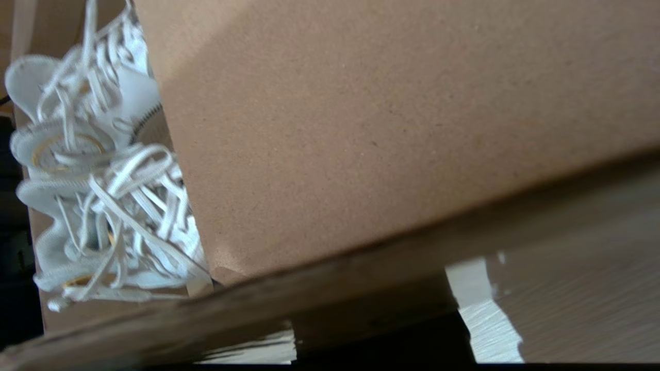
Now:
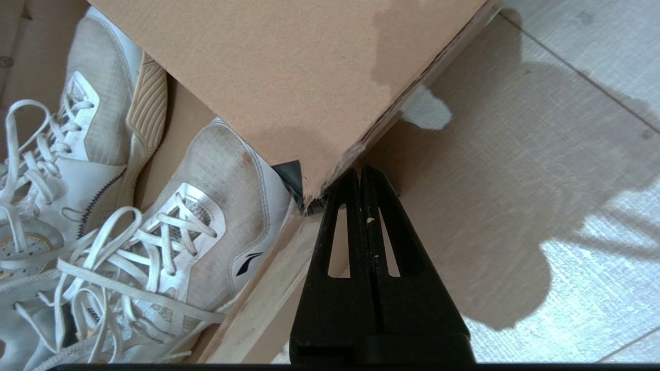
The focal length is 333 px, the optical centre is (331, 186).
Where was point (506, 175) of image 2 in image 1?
out of view
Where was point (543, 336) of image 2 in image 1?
out of view
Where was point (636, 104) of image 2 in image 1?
out of view
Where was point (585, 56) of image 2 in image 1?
out of view
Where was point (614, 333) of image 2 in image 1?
out of view
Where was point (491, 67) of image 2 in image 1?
out of view
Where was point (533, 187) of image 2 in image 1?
out of view
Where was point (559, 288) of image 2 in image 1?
out of view
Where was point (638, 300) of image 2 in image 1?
out of view
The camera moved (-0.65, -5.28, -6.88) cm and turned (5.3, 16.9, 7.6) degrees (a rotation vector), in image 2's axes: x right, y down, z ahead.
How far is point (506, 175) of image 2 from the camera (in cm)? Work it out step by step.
Same point in image 1: out of view, so can't triangulate
Estimated depth ≈ 18.8 cm
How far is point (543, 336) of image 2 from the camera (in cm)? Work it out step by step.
Same point in image 1: out of view, so can't triangulate
Estimated depth ≈ 18.0 cm
